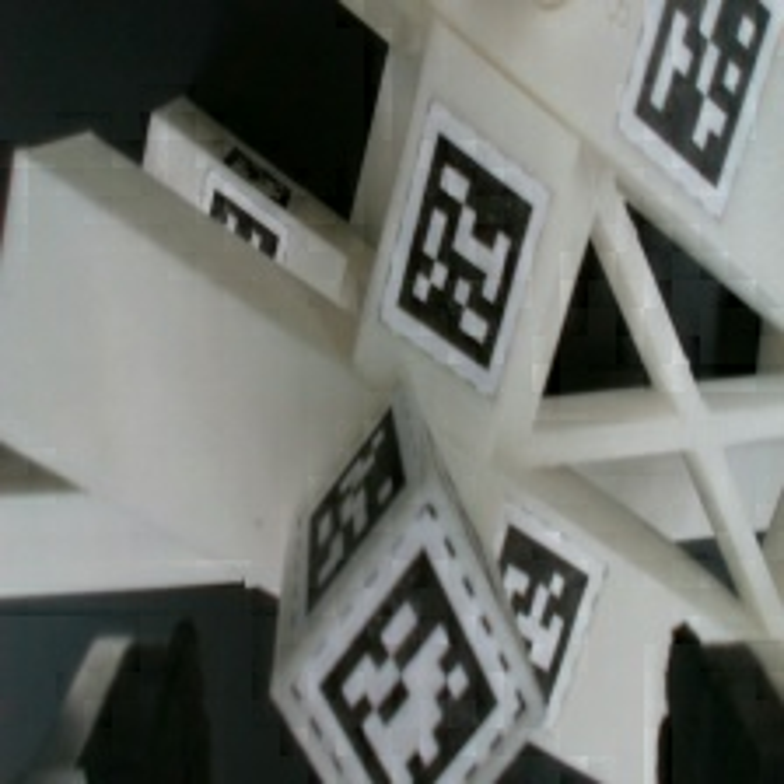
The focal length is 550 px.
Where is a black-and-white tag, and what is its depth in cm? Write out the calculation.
Position in the image: (463, 250)
Endpoints: (401, 233), (527, 265)
Apparent size = √((527 - 401)² + (265 - 233)²) = 130 px
Actual size ≈ 2.5 cm
Distance = focal length · actual size / apparent size = 550 · 2.5 / 130 = 10.6 cm
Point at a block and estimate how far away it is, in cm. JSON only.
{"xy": [400, 656], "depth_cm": 8.2}
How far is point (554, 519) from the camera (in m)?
0.117
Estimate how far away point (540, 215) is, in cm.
10.5
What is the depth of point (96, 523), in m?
0.174
